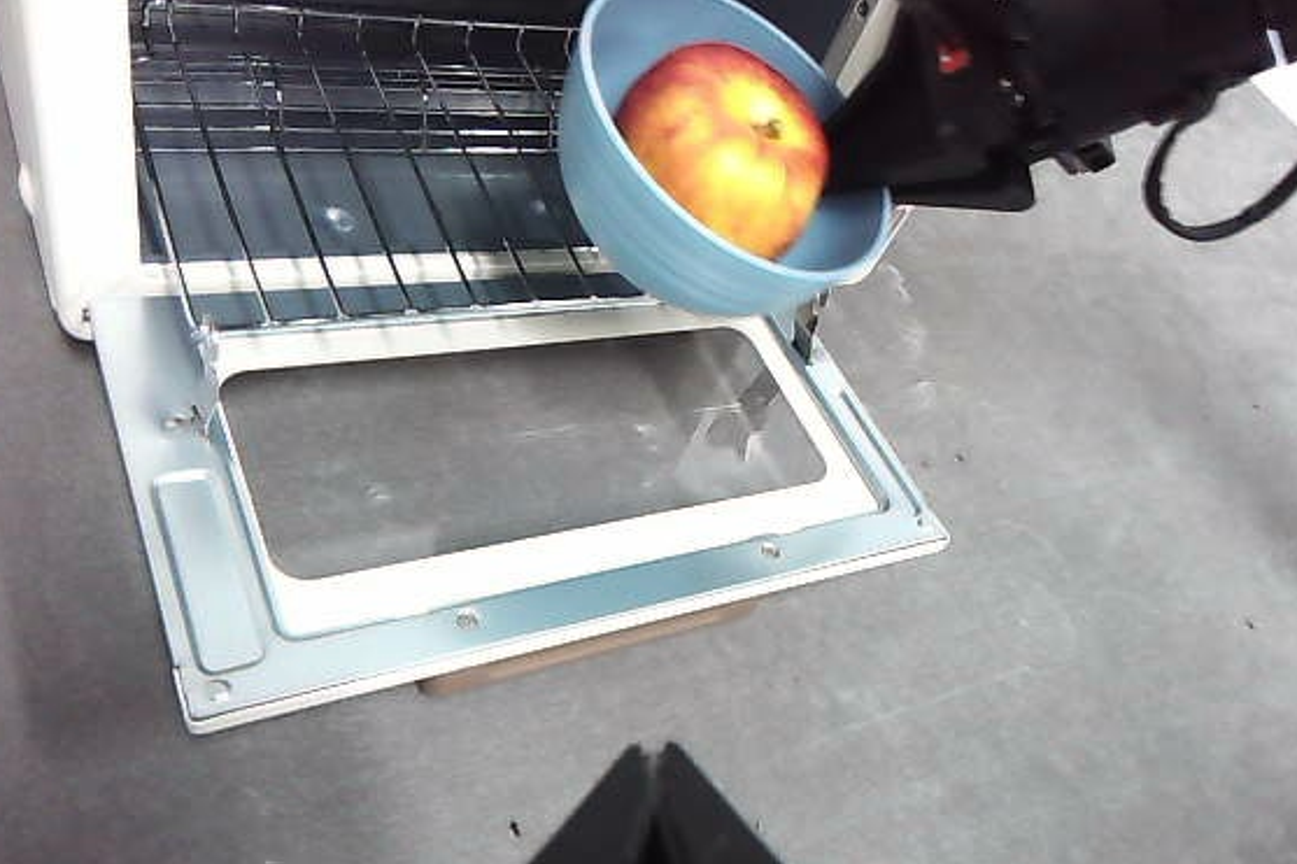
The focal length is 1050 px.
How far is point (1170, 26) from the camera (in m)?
0.30
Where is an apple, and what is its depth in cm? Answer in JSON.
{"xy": [718, 126], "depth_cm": 35.1}
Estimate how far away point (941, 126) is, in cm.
34.8
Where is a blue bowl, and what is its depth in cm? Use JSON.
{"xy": [646, 17], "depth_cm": 37.2}
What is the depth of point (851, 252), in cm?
38.6
